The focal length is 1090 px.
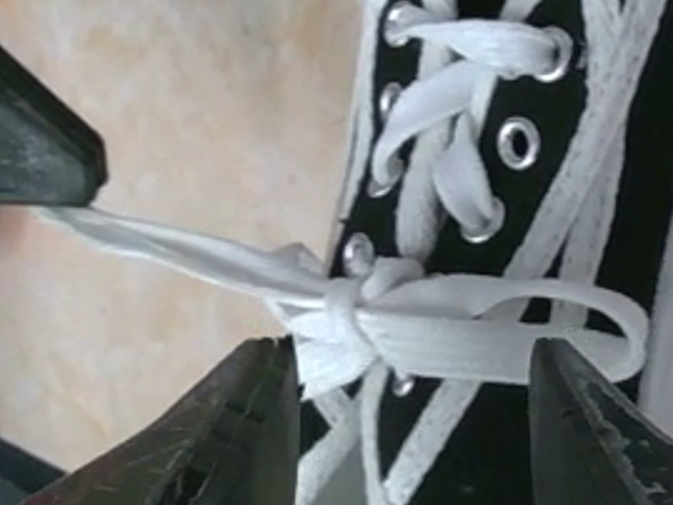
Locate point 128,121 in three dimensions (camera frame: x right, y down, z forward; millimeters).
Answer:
(-70, -45, 378)

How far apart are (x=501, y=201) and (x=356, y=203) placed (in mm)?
34

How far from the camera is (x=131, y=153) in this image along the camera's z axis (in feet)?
1.247

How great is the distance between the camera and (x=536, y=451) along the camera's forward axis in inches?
5.27

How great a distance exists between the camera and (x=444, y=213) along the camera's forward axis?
18.3 centimetres

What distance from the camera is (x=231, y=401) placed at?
11.6cm

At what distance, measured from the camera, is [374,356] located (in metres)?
0.183

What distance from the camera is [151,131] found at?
36.7 centimetres

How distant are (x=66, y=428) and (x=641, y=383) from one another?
334 mm

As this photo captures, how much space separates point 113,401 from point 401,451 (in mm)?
265

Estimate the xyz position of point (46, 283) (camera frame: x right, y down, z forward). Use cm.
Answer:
(-11.6, 1.2, 45.3)

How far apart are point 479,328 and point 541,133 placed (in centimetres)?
3.2

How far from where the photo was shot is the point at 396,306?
0.178 m

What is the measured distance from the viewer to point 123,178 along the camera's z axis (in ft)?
1.270

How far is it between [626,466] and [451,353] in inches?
3.08

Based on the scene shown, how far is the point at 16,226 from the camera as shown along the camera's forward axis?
465 mm

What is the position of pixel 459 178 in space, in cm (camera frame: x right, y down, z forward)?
(2.1, -1.2, 17.8)
